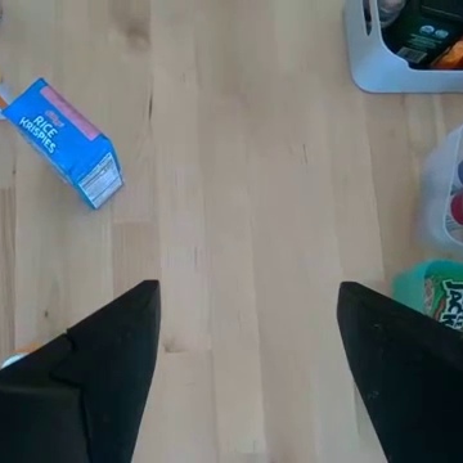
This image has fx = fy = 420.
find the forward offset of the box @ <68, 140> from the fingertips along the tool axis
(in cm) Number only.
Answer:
21.0
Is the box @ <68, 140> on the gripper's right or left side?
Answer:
left
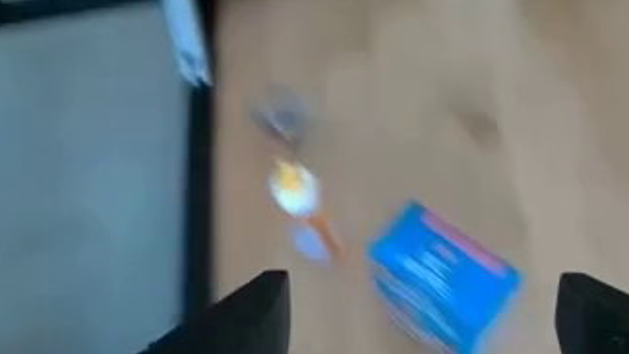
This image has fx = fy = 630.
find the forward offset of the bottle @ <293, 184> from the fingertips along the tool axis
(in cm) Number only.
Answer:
27.4
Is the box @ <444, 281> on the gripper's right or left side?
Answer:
right
